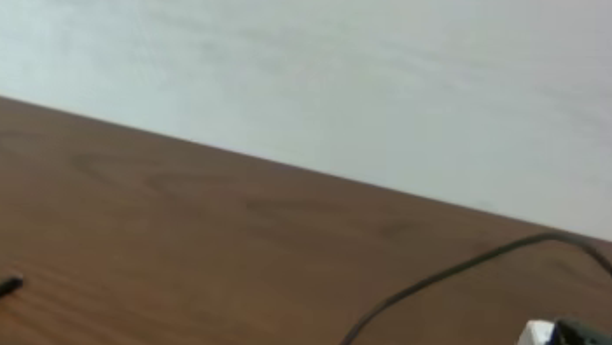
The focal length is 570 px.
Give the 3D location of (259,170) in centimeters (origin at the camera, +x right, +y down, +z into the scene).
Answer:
(-5.4, -0.2, 64.0)

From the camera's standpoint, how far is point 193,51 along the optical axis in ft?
2.064

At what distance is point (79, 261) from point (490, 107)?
0.425m

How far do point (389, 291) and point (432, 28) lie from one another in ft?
0.868

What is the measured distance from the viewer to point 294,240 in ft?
1.741

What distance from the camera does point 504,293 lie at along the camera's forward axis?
515 mm

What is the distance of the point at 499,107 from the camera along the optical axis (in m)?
0.601

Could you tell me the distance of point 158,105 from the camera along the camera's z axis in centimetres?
66.4

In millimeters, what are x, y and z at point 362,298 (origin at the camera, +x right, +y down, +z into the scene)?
(45, 103, 473)

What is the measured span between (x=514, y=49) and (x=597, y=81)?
82 mm

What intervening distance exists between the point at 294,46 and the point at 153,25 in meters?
0.163

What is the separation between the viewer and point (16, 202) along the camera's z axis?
0.500 metres

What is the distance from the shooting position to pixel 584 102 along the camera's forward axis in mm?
585

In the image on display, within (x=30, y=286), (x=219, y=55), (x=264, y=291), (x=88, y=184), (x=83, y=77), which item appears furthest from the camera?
(x=83, y=77)

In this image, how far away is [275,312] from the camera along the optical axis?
17.23 inches

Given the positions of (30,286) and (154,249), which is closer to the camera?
(30,286)

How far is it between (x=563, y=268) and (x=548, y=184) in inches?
3.84

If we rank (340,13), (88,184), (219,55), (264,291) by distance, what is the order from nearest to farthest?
(264,291) < (88,184) < (340,13) < (219,55)

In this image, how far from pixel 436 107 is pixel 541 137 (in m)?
0.108

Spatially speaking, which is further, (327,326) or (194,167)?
(194,167)

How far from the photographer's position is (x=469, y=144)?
621 millimetres

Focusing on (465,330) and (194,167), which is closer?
(465,330)

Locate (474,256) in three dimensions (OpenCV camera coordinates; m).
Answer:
(0.158, 0.080, 0.562)
